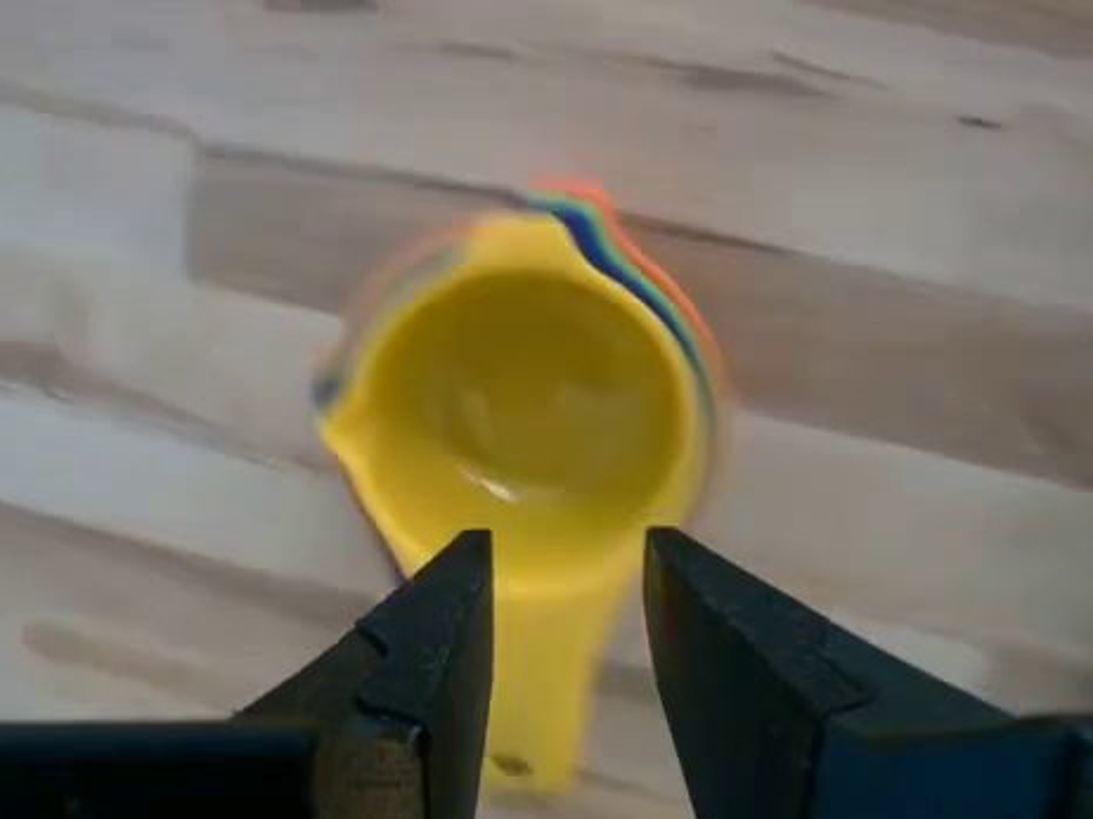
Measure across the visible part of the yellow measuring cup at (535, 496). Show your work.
Real size ≈ 6.9 cm
Endpoints: (400, 563), (702, 415)
Apparent size = √((702 - 400)² + (563 - 415)²) = 336 px
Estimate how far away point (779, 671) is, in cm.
6.6
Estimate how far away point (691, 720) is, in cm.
8.6
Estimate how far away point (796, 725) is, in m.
0.06
